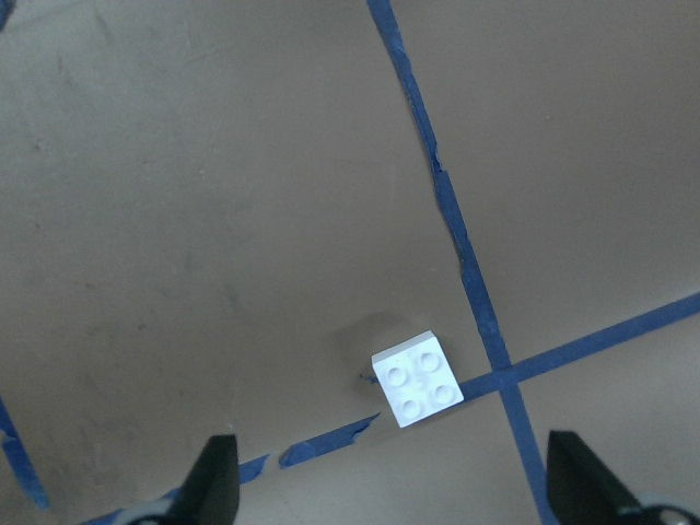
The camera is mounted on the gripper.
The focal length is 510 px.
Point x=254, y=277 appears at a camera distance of 24.0 cm.
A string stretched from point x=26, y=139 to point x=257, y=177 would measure 10.6 cm.
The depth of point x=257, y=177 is 23.5 cm.
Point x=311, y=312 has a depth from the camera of 24.3 cm.
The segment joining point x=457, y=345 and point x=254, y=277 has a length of 10.4 cm.
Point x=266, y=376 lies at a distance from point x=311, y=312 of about 3.9 cm.
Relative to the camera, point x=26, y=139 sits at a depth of 23.0 cm.
